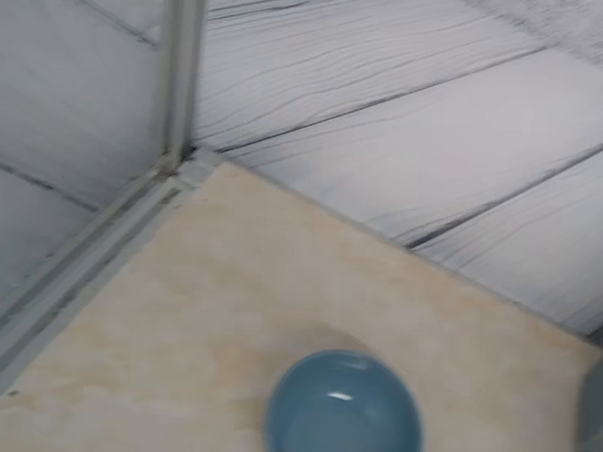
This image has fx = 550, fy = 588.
depth at the point at (90, 204) ... 57 cm
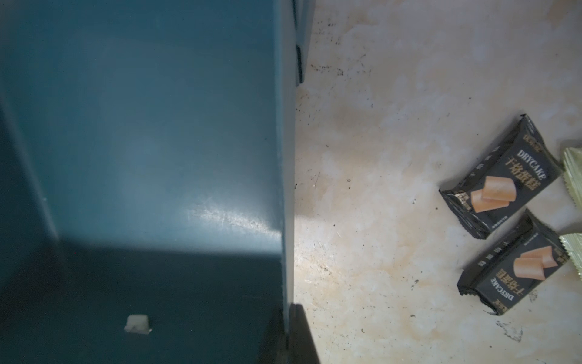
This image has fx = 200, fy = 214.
depth at the point at (370, 228) ... 19 cm
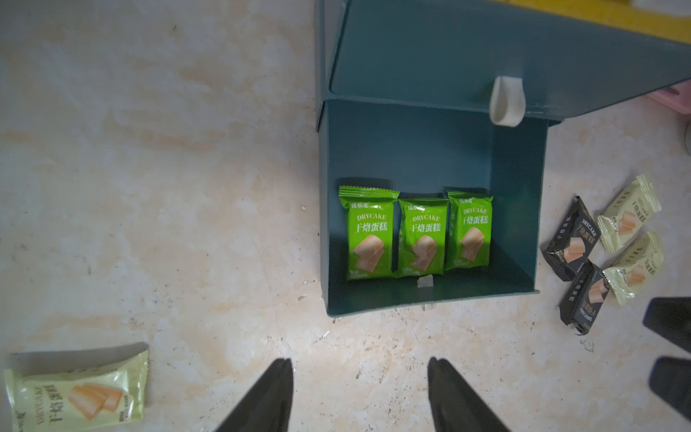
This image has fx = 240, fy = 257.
depth at the point at (305, 354) ... 23 cm
